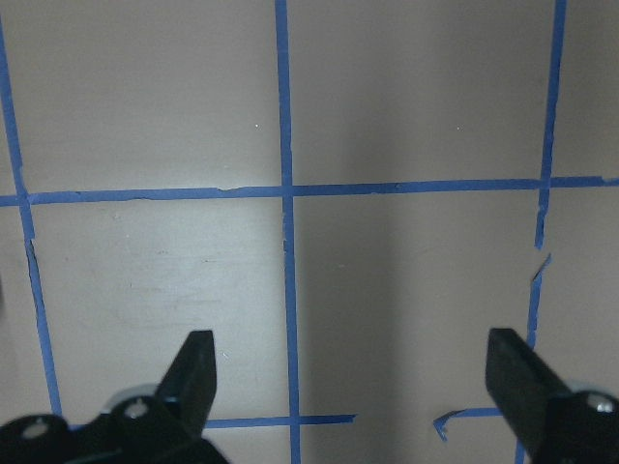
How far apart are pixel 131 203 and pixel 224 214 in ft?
0.281

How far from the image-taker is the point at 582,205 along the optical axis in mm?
426

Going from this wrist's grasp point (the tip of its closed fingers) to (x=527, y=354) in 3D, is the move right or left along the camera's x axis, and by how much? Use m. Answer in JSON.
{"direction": "right", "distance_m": 0.046}

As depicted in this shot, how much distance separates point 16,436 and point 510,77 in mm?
424

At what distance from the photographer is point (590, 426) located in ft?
0.299

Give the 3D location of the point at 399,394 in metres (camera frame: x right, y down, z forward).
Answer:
(0.084, 0.169, 0.464)

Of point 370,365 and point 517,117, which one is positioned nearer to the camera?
point 517,117

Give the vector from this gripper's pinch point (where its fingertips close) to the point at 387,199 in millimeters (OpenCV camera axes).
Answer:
(53, -67, 261)

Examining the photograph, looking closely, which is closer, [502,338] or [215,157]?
[502,338]

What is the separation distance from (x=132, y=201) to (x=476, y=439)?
0.422 metres

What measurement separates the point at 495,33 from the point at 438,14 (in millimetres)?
53

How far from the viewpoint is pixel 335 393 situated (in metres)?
0.461

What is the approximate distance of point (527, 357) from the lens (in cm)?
12.2

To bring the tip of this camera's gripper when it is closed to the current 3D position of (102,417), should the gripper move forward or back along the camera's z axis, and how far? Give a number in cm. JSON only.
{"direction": "back", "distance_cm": 6.1}

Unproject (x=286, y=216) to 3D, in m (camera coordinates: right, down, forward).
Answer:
(-0.029, -0.013, 0.421)

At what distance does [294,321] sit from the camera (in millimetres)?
444

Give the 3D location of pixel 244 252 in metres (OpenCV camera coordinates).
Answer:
(-0.069, 0.021, 0.427)

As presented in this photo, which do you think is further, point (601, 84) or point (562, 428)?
point (601, 84)

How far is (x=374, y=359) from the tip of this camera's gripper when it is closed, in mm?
312

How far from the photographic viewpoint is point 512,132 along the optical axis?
410mm

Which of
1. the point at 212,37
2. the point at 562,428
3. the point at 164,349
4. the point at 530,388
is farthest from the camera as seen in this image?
the point at 164,349

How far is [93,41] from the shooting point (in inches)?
15.09

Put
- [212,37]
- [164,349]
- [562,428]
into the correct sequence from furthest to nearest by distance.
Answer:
[164,349] > [212,37] > [562,428]

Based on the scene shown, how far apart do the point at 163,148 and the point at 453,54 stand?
0.879ft

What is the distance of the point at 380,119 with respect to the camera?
405 mm

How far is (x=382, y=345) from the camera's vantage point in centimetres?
45.2

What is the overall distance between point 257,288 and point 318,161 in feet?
0.440
